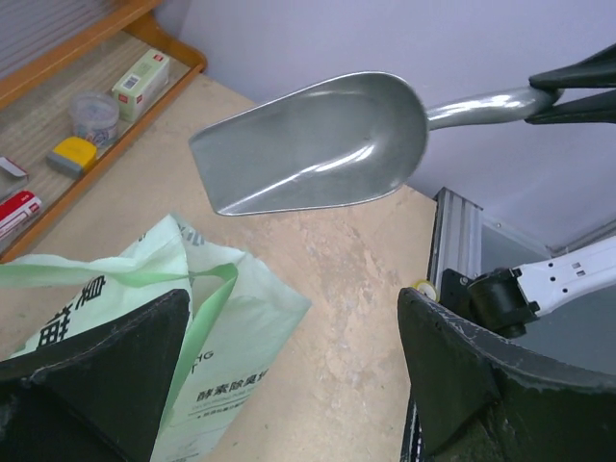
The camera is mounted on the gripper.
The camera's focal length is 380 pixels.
What's the distance to the bag located at 244,310 from the camera position (cm)? -> 26 cm
The bag located at 244,310, relative to the gripper: left side or right side? -> left
I'd like the distance from the camera to the smooth metal scoop located at 341,141. (in cm) -> 24 cm
How should I move, left or right, to get my gripper in line with the smooth metal scoop located at 341,141? -> right
